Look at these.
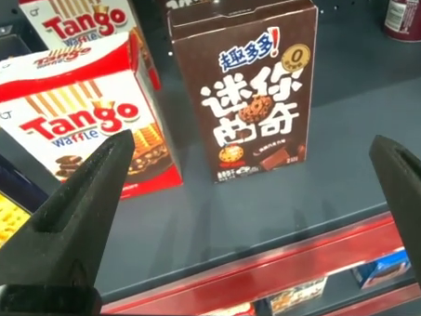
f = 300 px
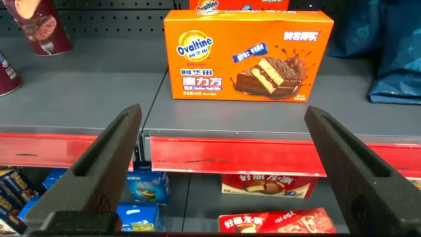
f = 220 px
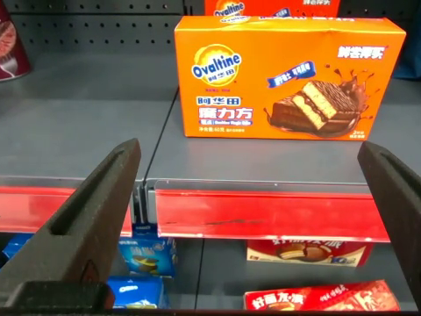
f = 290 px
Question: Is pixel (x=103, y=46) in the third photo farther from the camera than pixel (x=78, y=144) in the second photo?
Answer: Yes

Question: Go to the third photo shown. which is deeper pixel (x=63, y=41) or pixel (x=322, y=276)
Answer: Pixel (x=322, y=276)

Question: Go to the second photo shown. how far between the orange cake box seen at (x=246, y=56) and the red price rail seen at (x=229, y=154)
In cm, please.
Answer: About 11.4 centimeters

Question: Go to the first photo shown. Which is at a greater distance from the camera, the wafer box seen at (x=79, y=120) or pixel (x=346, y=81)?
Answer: Pixel (x=346, y=81)

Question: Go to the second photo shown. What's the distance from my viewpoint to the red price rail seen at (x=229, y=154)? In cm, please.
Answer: About 24.5 centimeters

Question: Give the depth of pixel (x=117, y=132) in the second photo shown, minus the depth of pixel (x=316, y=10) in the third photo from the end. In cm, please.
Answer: -8.2 centimeters

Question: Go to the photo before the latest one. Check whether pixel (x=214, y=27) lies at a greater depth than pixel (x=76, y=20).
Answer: No

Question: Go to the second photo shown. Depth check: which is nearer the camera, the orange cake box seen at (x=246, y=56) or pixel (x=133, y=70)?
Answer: The orange cake box seen at (x=246, y=56)

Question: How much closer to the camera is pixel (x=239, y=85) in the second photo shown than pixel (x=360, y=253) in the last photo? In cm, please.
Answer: 30.6 centimeters

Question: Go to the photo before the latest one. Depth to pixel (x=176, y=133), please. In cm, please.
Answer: About 24.3 centimeters

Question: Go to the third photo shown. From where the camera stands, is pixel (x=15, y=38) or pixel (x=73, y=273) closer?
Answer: Pixel (x=73, y=273)

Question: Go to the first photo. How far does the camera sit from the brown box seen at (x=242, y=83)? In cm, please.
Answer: About 20.9 centimeters

